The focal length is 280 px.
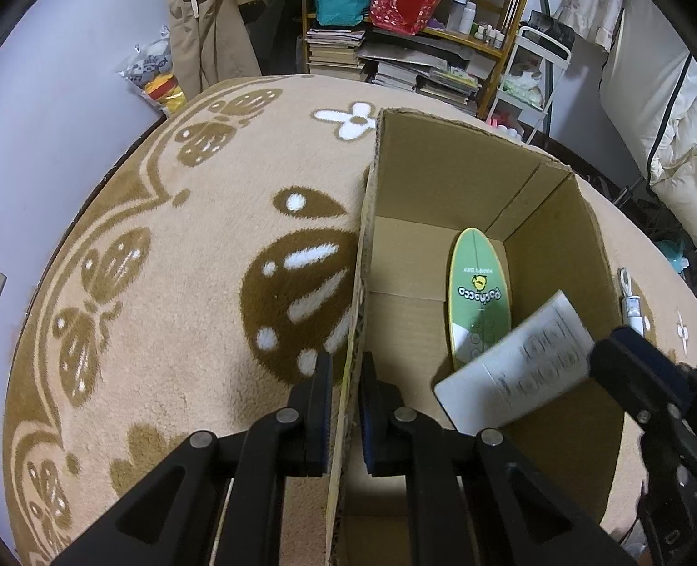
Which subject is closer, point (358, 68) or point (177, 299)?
point (177, 299)

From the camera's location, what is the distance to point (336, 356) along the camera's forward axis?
18.9 cm

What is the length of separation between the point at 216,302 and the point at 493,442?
0.653 feet

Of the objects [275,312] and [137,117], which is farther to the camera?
[137,117]

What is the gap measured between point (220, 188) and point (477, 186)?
232mm

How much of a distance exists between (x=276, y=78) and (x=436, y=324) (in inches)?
17.88

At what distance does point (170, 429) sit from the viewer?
0.157m

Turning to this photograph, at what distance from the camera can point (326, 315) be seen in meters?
0.199

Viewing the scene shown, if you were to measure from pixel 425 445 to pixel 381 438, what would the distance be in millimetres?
13

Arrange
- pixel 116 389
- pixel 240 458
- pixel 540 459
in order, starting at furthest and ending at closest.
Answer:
pixel 116 389 → pixel 540 459 → pixel 240 458

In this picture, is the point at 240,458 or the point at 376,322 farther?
the point at 376,322

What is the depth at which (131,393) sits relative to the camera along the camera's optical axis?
0.537 feet

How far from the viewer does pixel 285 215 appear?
0.763 ft

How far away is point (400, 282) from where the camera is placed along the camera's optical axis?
8.37 inches

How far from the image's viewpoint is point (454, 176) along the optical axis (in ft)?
0.572

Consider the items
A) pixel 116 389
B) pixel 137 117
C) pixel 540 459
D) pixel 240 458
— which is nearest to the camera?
pixel 240 458

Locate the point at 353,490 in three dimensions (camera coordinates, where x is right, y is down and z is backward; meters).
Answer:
(0.004, 0.139, -0.151)

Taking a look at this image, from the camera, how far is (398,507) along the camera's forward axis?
0.147 metres

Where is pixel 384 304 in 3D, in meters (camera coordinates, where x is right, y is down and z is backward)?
(0.027, 0.016, -0.205)

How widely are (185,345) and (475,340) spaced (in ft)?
0.712

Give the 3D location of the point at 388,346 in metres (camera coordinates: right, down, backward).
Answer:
(0.028, 0.045, -0.194)

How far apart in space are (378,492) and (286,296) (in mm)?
157

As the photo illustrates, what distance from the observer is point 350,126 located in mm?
293
